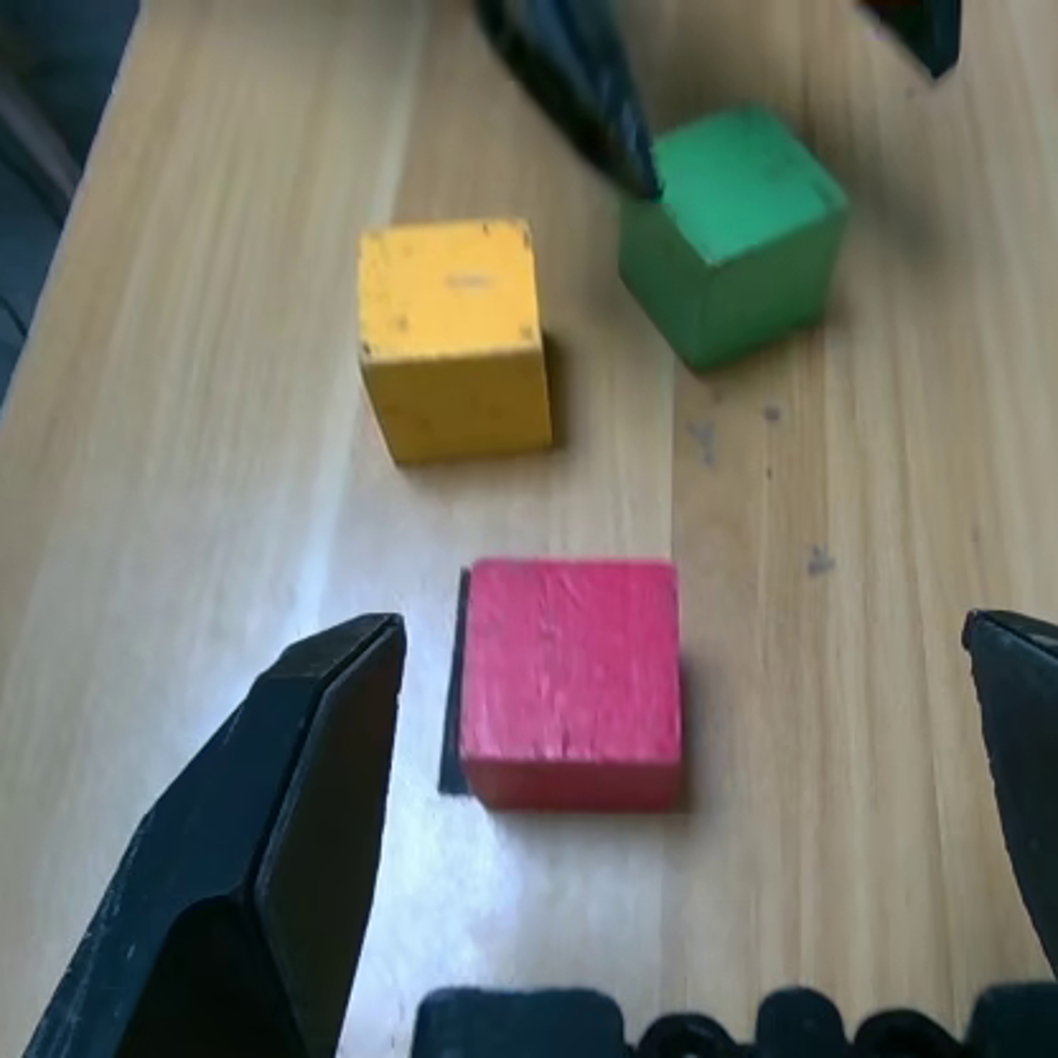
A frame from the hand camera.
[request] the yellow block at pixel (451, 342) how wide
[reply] My estimate is 3.8 cm.
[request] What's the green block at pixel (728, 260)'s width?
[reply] Roughly 5.8 cm.
